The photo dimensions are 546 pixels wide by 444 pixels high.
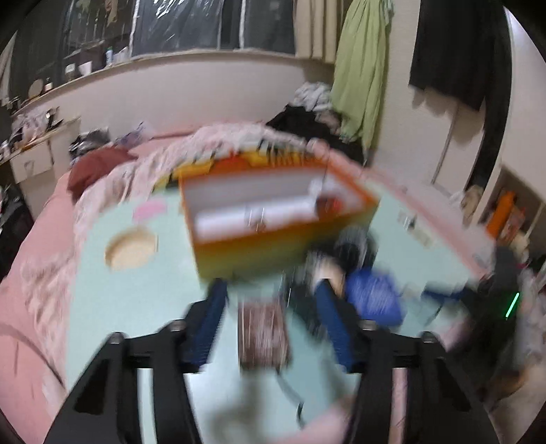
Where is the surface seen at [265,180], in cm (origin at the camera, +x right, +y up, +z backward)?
(-1.1, 6.2, -31.6)

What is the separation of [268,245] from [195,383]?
146 mm

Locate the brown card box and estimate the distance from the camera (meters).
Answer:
(263, 334), 0.154 meters

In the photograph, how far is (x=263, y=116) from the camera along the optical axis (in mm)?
1379

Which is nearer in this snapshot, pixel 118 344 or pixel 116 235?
pixel 118 344

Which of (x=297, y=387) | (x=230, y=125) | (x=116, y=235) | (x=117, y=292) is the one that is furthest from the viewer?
(x=230, y=125)

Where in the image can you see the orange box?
(275,222)

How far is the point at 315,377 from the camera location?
146mm

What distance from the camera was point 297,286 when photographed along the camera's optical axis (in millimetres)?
190

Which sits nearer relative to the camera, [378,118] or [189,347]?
[189,347]

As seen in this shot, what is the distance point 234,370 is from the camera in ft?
0.476

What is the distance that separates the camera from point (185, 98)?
1132 millimetres

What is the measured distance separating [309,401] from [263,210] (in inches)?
10.19

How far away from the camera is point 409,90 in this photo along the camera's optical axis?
811 mm

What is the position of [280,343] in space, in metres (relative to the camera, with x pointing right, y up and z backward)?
(0.006, -0.094, -0.149)

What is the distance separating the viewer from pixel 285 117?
124.4cm

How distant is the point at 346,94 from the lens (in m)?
1.068

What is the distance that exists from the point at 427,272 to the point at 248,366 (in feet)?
0.915

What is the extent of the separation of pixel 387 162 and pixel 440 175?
361 mm
